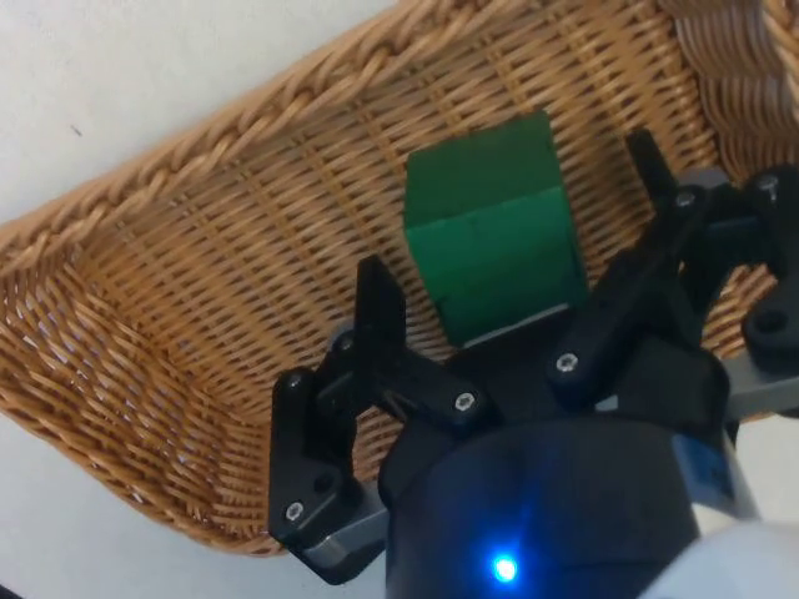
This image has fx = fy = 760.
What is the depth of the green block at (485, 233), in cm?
22.8
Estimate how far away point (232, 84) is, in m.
0.272
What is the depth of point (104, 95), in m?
0.277
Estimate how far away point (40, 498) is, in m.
0.433
